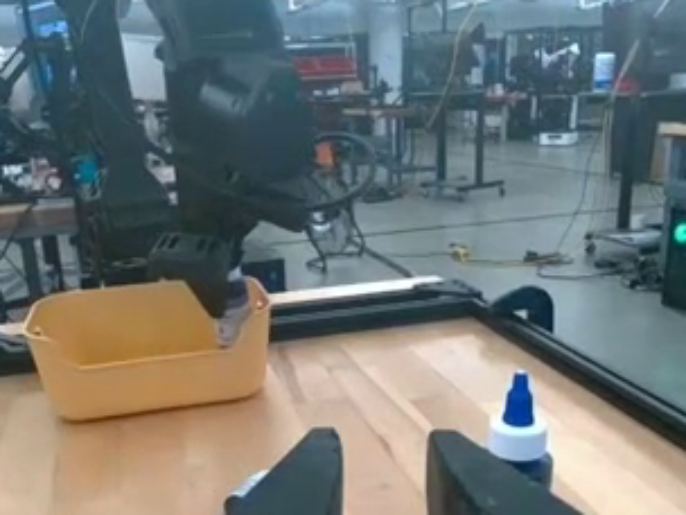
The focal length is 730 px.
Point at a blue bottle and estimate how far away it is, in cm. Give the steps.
Location: (517, 432)
Endpoints: (489, 440), (544, 427)
Apparent size = sqrt((544 - 489)^2 + (440 - 427)^2) = 57 px
Physical size: about 2.7 cm
Depth = focal length * physical size / apparent size = 730 * 2.7 / 57 = 34.6 cm
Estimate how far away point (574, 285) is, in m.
4.044
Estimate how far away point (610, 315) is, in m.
3.559
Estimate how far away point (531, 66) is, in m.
4.652
